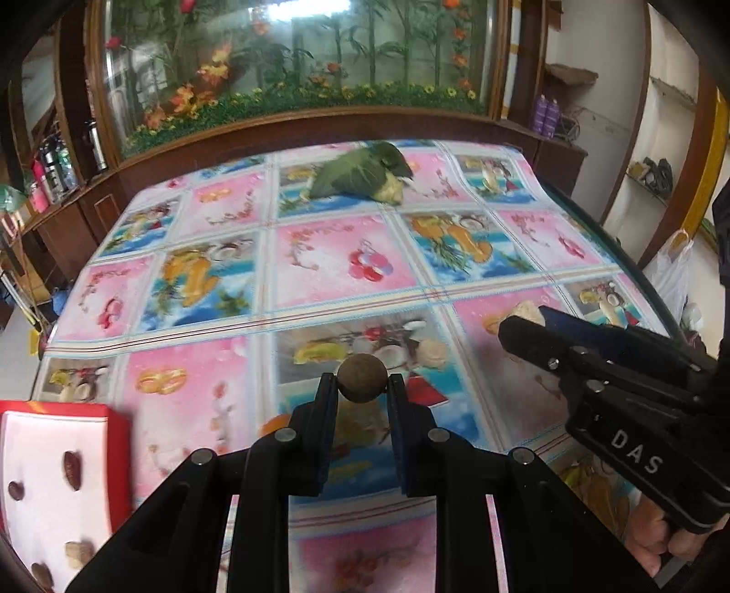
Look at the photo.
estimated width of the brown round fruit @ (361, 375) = 2 centimeters.
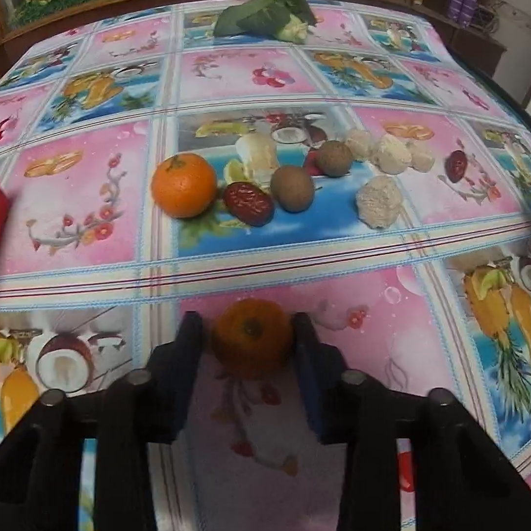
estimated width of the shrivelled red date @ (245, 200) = 2 centimeters.
